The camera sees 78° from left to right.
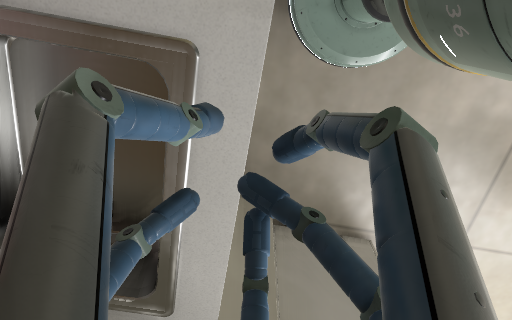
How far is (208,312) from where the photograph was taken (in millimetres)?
644

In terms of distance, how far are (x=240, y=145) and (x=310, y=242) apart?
1.212 feet

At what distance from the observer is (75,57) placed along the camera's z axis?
615mm

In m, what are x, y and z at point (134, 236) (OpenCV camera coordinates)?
(-0.056, 0.035, 0.146)

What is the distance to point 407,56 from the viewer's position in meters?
1.266

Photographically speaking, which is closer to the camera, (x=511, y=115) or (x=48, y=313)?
(x=48, y=313)

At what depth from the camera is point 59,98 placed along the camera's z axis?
67 mm

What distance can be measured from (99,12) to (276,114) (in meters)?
0.989

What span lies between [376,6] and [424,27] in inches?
15.83

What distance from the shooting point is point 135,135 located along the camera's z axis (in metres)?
0.091

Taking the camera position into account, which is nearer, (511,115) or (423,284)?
(423,284)

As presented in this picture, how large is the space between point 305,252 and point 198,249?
3.126ft

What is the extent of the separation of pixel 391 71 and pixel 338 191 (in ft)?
1.896

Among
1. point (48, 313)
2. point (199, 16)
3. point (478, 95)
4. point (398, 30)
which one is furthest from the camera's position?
point (478, 95)

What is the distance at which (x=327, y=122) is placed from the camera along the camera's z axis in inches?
4.58

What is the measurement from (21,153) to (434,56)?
2.656ft

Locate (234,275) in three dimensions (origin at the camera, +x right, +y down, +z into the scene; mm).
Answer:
(-69, 369, 1017)

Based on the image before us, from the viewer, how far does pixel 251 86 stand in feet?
1.516

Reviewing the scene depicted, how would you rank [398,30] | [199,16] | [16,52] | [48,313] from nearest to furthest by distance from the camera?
[48,313], [199,16], [398,30], [16,52]

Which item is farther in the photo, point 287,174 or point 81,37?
point 287,174

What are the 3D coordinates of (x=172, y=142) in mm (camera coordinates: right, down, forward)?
(-32, -7, 121)

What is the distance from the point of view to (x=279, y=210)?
0.490ft

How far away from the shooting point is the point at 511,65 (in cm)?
28.1
